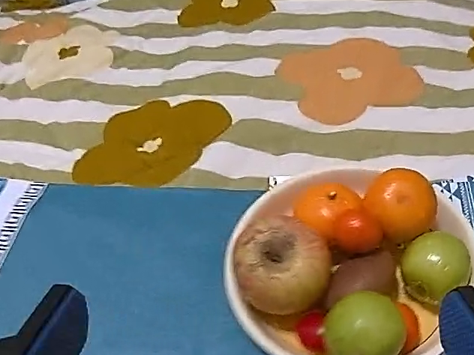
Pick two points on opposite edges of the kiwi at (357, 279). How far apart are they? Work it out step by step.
Real size ≈ 4.9 cm
Edges: (329, 284), (396, 273)
Size in the image = √((396 - 329)² + (284 - 273)²) = 68 px
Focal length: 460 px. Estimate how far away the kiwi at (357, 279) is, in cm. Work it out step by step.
Distance from the camera = focal length × real size / size in the image = 460 × 4.9 / 68 = 33.1 cm
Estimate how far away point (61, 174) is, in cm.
80.4
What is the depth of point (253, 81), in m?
0.908
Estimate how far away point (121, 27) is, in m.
1.172
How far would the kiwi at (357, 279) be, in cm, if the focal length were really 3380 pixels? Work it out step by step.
Distance from the camera = focal length × real size / size in the image = 3380 × 4.9 / 68 = 243.6 cm
